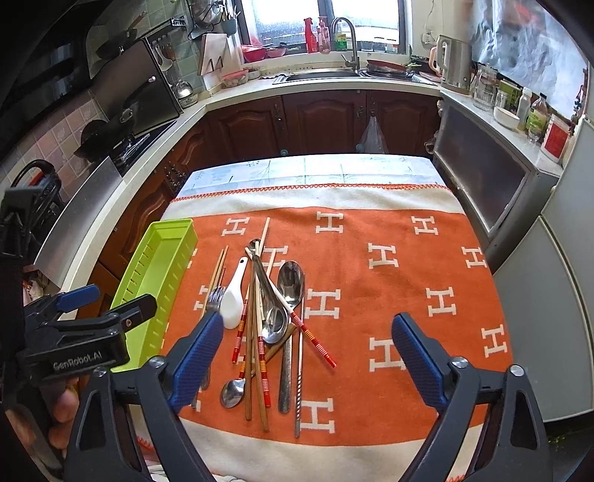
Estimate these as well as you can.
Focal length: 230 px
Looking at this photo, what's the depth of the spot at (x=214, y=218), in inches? ~17 in
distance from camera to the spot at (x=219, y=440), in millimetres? ~202 mm
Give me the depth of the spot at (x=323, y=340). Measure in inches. ~11 in
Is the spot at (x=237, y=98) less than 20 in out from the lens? no
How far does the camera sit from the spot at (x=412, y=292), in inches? ~12 in
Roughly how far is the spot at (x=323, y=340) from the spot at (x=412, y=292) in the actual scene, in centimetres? ~14 cm
